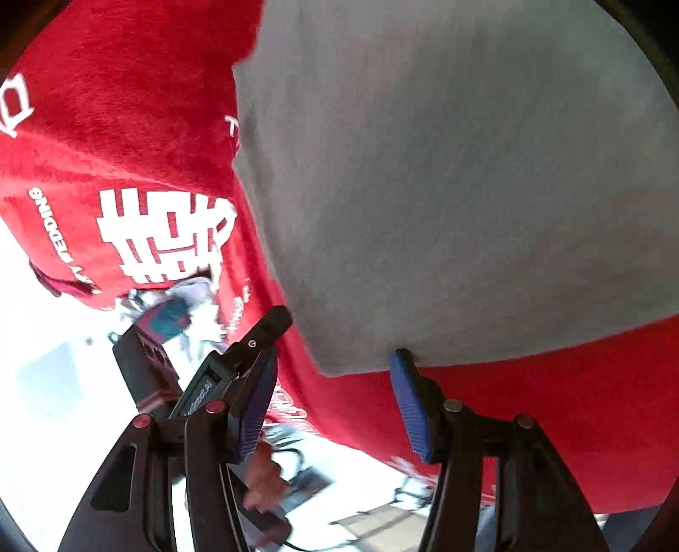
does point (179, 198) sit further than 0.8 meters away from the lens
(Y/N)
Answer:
N
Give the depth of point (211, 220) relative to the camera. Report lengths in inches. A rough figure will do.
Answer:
19 inches
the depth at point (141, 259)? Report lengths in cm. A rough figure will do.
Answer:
49 centimeters
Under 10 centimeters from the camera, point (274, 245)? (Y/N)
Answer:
N
